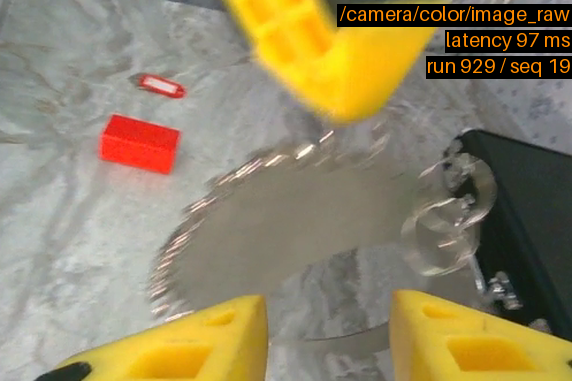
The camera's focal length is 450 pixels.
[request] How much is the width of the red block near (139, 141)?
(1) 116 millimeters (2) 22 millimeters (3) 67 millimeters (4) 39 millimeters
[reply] 4
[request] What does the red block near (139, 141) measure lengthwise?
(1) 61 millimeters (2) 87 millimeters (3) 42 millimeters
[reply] 1
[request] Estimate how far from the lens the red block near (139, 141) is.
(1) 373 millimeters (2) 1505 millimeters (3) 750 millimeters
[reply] 1
